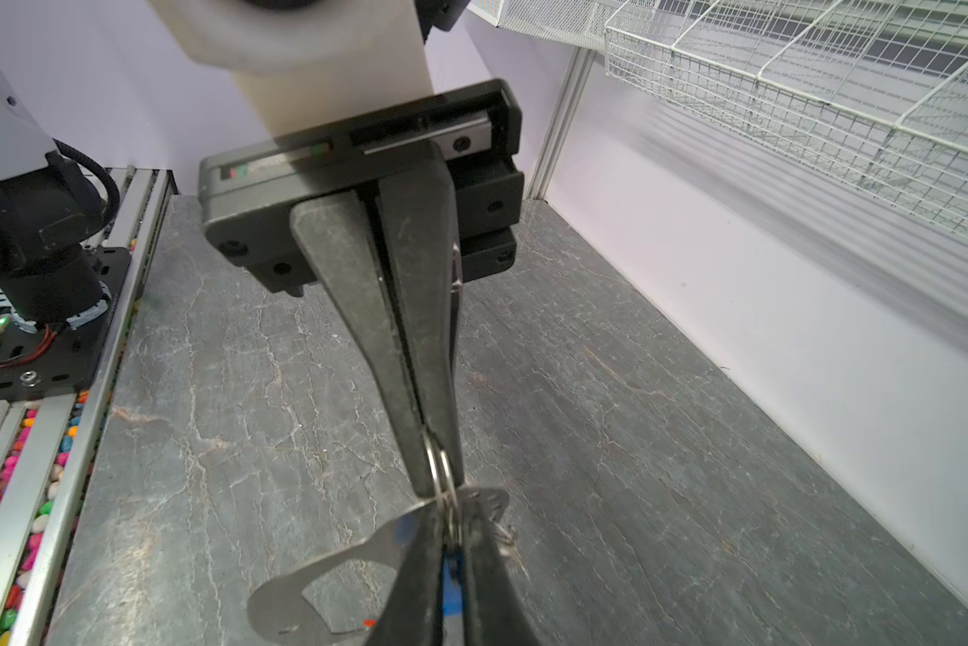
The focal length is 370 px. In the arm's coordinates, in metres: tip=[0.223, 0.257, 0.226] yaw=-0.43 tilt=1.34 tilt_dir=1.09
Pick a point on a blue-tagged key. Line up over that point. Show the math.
Blue-tagged key: pixel (452, 591)
Spot straight below the gripper: below the image
Offset right in the image ≈ -0.003 m
Offset up in the image ≈ -0.019 m (measured parallel to the ground, though from here the point appears above the landing spot)
Image right, in the arm's axes = (cos(yaw), sin(yaw)) = (cos(-0.43), sin(-0.43)) = (0.909, -0.417)
Image up, in the arm's axes = (-sin(yaw), cos(yaw)) = (0.417, 0.909)
Move = offset right · image right + offset up · image up = -0.003 · (0.909, -0.417) + (-0.019) · (0.417, 0.909) = (-0.011, -0.016) m
Goal = tip + move = (0.223, 0.257) + (-0.011, -0.016) = (0.212, 0.241) m
Length of the move = √((-0.011)² + (-0.016)²) = 0.019 m
Lined up before the move (within 0.02 m)? 0.019 < 0.02, so yes
